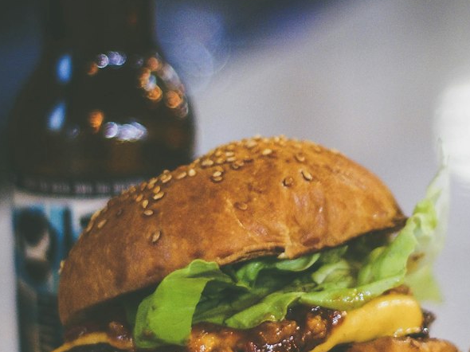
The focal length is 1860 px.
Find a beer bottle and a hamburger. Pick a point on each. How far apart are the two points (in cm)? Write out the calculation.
Beer bottle: at (90, 52), depth ≈ 68.2 cm
Hamburger: at (258, 298), depth ≈ 58.1 cm
Gap in the image plane ≈ 10.6 cm
Depth gap = 68.2 - 58.1 = 10.1 cm
Straight-line distance = √(gap in the image plane² + depth gap²) = √(10.6² + 10.1²) = 14.6 cm
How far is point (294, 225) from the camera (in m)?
0.570
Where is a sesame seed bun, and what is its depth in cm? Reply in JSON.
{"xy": [223, 218], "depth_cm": 56.5}
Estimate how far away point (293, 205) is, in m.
0.572
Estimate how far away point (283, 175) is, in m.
0.577
